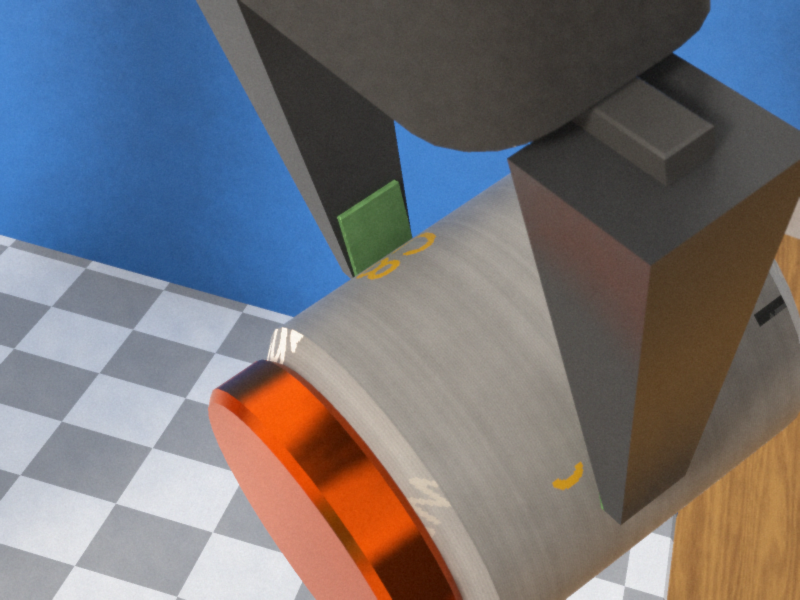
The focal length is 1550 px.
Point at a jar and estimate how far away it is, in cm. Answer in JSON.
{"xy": [460, 425], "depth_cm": 29.0}
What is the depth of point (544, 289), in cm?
24.6
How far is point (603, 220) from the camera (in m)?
0.212
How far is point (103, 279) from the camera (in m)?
0.843
